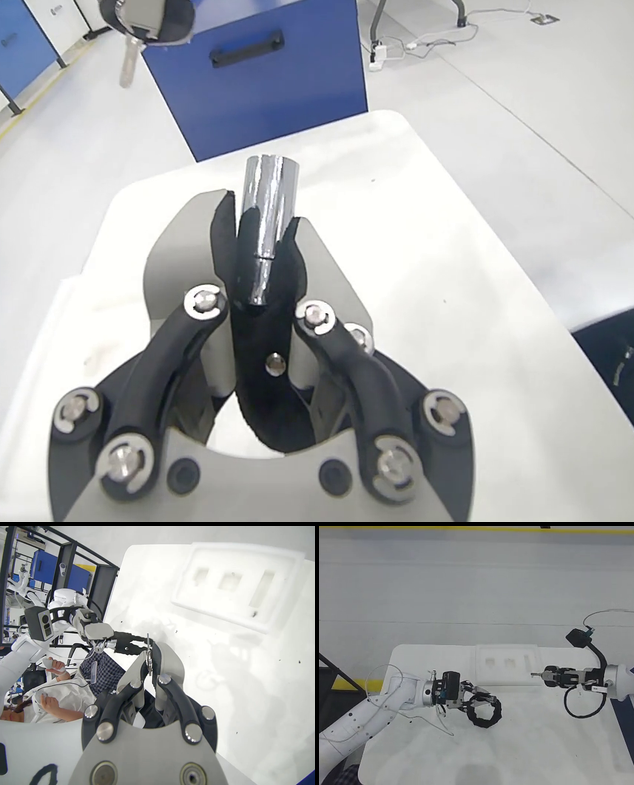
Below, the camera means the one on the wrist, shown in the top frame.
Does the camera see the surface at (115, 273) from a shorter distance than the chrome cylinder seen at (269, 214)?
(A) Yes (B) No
B
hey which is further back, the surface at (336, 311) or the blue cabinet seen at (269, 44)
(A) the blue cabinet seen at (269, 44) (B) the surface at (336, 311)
A
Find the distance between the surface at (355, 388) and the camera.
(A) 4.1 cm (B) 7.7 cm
B
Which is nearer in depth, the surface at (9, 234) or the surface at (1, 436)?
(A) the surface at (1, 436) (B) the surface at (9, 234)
A
